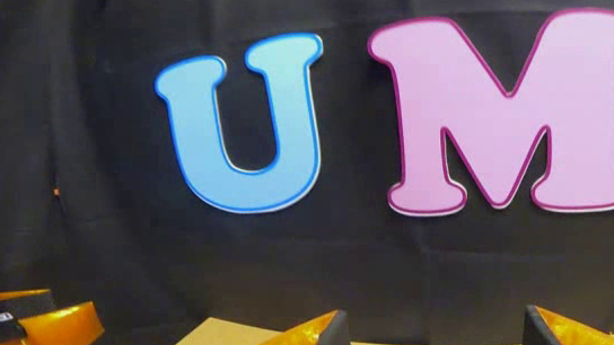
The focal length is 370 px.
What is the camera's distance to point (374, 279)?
0.60m

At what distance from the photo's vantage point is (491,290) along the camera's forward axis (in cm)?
50.4

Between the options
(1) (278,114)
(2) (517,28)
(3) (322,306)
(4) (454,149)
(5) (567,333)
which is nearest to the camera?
(5) (567,333)

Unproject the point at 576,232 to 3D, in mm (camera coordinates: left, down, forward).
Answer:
(-381, 104, 411)

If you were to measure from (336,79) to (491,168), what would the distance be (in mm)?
270

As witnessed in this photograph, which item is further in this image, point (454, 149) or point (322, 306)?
point (322, 306)

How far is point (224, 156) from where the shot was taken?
0.66 metres

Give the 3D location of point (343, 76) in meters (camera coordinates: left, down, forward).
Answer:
(-0.049, -0.162, 0.520)

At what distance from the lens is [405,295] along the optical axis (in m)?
0.58

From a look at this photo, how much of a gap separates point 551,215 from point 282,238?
0.46 metres

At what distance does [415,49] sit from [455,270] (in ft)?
1.28

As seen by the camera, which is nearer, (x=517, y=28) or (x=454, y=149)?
(x=517, y=28)

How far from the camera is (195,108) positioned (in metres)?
0.66

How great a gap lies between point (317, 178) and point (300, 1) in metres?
0.33

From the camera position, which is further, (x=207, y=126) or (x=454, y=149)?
(x=207, y=126)

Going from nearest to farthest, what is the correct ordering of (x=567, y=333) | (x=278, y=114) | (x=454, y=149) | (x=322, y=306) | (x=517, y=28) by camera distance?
(x=567, y=333) < (x=517, y=28) < (x=454, y=149) < (x=278, y=114) < (x=322, y=306)

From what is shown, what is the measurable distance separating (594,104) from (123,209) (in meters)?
0.97

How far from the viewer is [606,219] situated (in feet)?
1.25

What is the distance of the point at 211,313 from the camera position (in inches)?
32.45

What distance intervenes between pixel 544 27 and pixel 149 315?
1.17 m

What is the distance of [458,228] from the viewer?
19.54 inches

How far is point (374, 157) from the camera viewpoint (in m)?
0.53

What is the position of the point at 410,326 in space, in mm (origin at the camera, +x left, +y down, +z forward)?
(-174, 328, 601)
